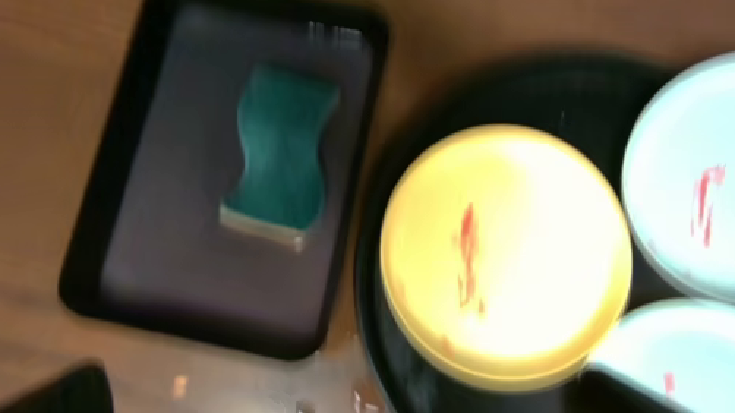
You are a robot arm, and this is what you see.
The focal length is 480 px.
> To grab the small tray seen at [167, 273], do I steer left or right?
Left.
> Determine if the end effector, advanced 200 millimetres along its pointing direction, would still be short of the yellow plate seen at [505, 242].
Yes.
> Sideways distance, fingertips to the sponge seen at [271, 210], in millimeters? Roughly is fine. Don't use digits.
Left by fifty millimetres.
